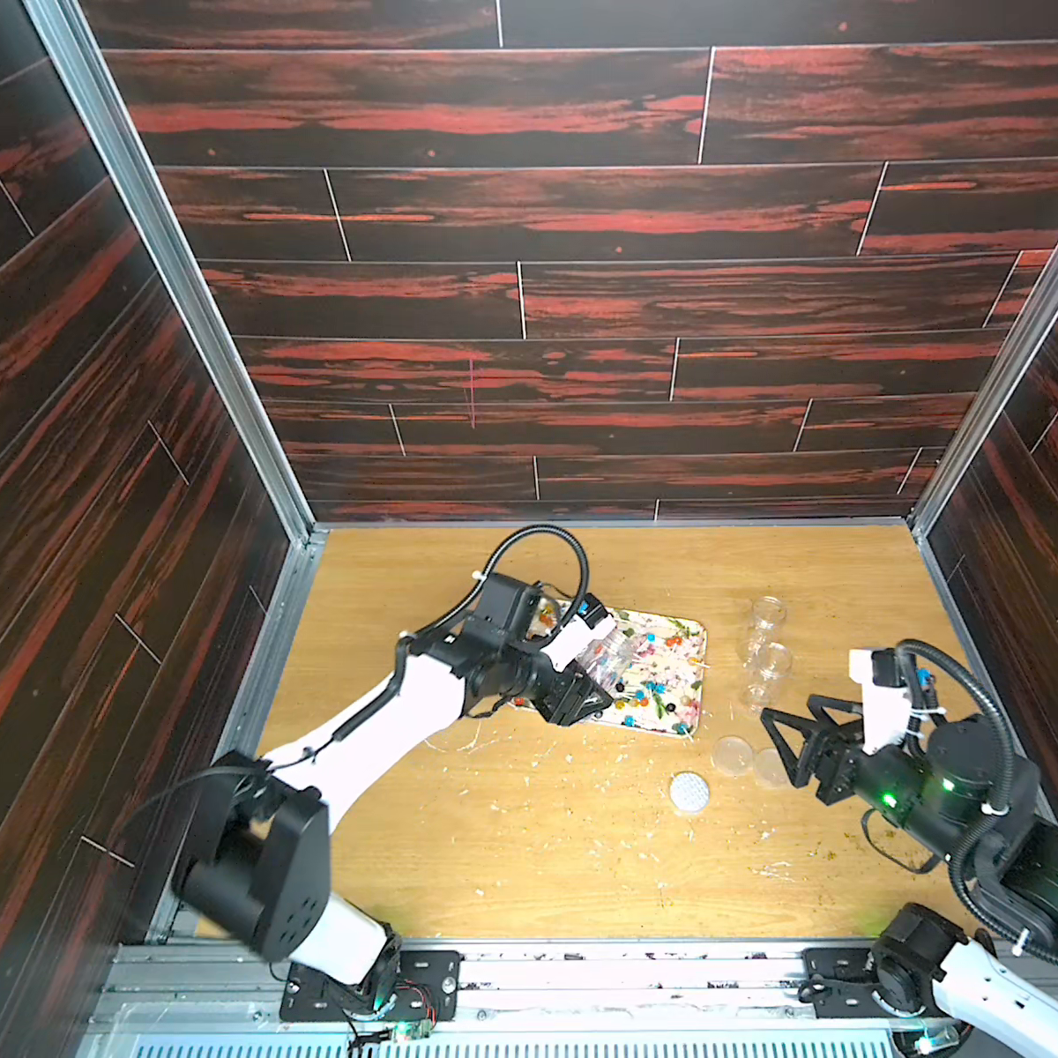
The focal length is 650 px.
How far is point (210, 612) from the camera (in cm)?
96.6
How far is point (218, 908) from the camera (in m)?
0.441
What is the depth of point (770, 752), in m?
0.931
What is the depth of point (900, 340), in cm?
97.9
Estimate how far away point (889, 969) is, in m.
0.658
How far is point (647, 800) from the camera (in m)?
0.893
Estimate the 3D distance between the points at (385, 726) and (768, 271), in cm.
76.5
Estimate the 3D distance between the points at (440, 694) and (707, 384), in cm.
68.4
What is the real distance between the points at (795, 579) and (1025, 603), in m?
0.336
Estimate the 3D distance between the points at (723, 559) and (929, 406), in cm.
41.4
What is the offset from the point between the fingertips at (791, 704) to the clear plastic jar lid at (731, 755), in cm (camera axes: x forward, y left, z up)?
26.7, 0.0, -12.1
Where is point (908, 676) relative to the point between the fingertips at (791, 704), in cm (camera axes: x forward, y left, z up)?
-14.1, -4.9, 4.9
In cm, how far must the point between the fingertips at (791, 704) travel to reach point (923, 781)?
18.0
